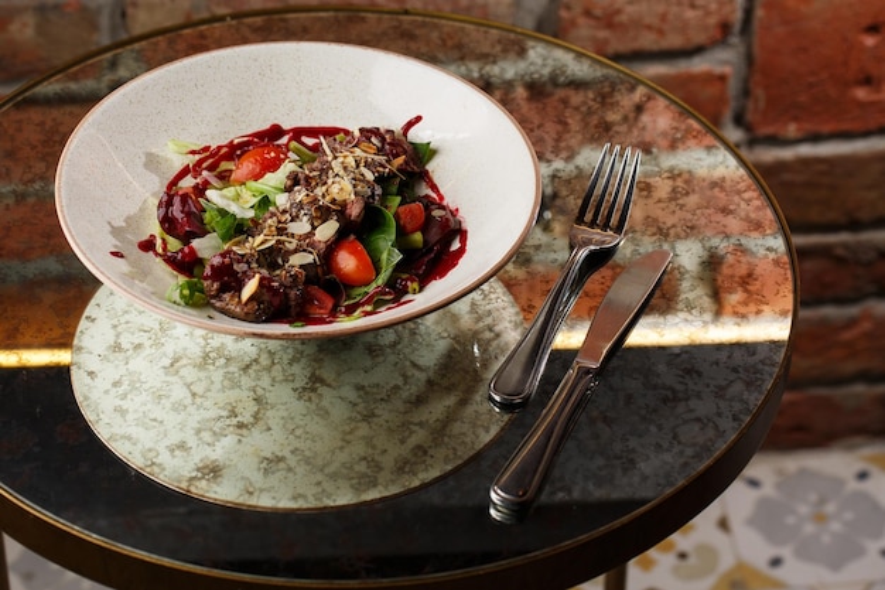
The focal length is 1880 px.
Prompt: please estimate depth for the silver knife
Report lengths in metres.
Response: Roughly 0.975 metres

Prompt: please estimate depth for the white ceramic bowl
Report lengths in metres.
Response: Roughly 1.098 metres

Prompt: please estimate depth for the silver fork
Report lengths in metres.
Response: Roughly 1.049 metres

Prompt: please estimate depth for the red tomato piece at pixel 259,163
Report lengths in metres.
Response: Roughly 1.043 metres

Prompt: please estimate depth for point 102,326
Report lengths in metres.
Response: Roughly 1.017 metres

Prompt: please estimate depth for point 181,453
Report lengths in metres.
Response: Roughly 0.948 metres

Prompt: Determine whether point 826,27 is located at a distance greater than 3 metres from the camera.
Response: No

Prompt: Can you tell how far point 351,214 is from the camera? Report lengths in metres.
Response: Roughly 0.993 metres

